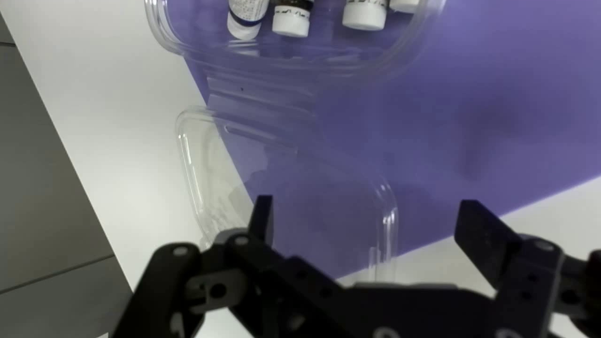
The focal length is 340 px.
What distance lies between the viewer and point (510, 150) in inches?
6.44

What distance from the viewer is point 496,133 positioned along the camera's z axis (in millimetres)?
166

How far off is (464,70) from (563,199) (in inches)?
2.90

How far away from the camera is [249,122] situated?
265mm

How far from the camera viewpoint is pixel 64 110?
0.469 m

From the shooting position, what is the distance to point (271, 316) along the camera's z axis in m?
0.098

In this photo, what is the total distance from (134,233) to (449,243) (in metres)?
0.352

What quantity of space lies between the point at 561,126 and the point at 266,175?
18.1 centimetres

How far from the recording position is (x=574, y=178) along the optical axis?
0.150 m

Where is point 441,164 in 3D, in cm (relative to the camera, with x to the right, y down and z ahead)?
(7.4, -0.4, 18.3)

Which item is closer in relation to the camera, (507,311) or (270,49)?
(507,311)

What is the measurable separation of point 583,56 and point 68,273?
63.33 inches

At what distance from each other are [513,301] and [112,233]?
45.9 cm

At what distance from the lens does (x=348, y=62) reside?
8.12 inches

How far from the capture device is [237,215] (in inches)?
11.44

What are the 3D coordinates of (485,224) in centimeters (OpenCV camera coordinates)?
(7.3, 2.1, 13.6)

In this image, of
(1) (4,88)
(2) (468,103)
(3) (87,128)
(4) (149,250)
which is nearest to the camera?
(2) (468,103)

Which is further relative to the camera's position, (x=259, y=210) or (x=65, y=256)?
(x=65, y=256)

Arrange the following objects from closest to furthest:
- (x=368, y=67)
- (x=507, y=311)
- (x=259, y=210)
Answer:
(x=507, y=311), (x=259, y=210), (x=368, y=67)

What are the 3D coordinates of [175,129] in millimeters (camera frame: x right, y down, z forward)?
(-118, -39, 323)

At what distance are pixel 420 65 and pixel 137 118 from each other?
11.65 inches

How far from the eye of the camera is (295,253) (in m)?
0.259

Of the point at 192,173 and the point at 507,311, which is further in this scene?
the point at 192,173
